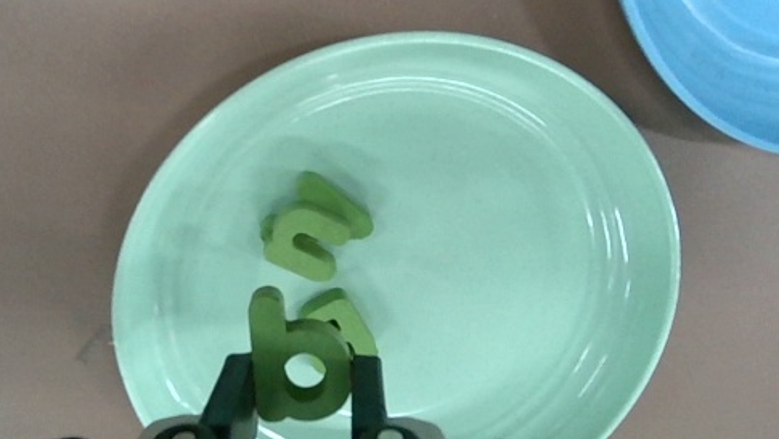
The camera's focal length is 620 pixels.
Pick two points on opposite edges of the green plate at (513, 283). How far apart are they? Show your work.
Physical span ~ 18.6 cm
Edges: (136, 209), (679, 271)
Apparent span = sqrt((679 - 136)**2 + (271 - 209)**2) = 547 px
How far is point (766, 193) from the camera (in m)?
0.25
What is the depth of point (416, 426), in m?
0.15
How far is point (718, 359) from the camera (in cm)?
27.0
